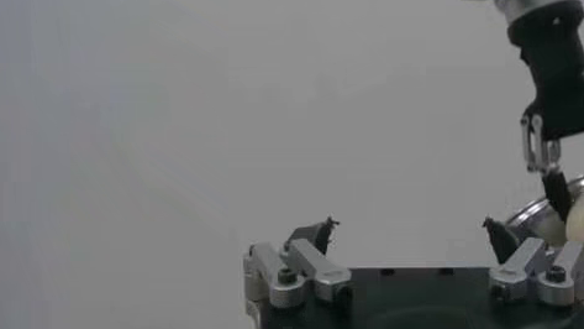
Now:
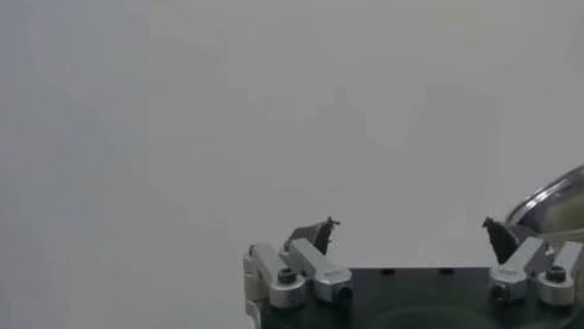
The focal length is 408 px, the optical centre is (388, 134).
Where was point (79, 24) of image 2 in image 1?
[75, 25]
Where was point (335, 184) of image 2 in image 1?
[328, 193]
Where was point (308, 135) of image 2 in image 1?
[302, 142]
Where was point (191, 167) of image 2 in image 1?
[184, 172]
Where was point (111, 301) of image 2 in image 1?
[97, 306]
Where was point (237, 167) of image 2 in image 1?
[230, 173]
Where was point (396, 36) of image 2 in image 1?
[393, 46]
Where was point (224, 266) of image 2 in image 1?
[213, 273]
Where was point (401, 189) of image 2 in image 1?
[394, 199]
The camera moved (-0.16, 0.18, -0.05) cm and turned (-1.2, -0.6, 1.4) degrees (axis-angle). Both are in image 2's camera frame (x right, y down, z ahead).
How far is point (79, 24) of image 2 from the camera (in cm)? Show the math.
In image 1: (75, 25)
Lens distortion: small
Without the rotation = (75, 25) rotated by (1.2, 0.6, -1.4) degrees = (77, 24)
Parallax in x = 77 − 79 = -2 px, too small to triangulate
Depth ≈ 64.1 cm
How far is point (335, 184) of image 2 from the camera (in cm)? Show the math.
In image 1: (328, 193)
Lens distortion: small
Without the rotation = (328, 193) rotated by (1.2, 0.6, -1.4) degrees = (334, 186)
Parallax in y = 186 − 184 = 2 px, too small to triangulate
Depth ≈ 66.3 cm
